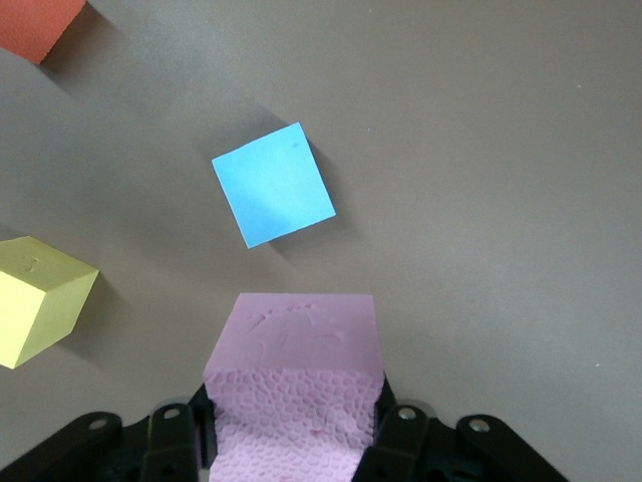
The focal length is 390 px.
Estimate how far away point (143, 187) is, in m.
0.297
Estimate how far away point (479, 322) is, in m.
0.317
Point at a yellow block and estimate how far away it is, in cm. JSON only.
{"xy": [45, 285], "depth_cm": 25.5}
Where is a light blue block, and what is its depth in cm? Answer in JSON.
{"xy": [271, 180], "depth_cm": 24.1}
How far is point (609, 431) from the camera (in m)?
0.333
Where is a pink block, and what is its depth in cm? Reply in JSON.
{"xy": [295, 367], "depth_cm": 12.4}
